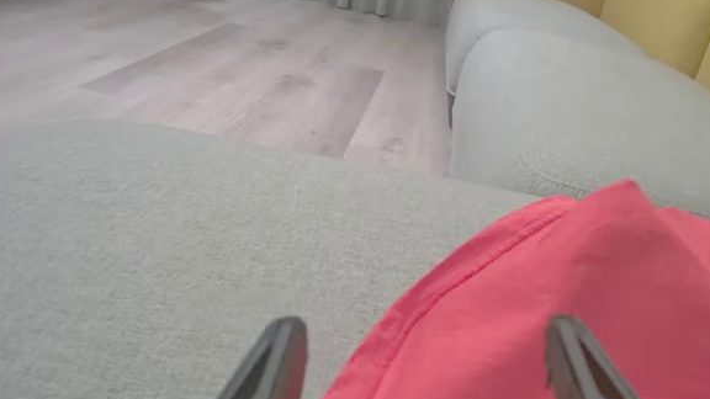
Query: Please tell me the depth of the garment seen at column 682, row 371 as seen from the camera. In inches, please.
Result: Somewhere near 9.7 in.
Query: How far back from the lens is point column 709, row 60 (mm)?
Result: It's about 1528 mm away.
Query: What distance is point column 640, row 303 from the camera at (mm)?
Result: Looks like 251 mm.
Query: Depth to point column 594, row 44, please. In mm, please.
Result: Maybe 1501 mm.
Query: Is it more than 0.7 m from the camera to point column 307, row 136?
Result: Yes
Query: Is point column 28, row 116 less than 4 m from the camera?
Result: Yes
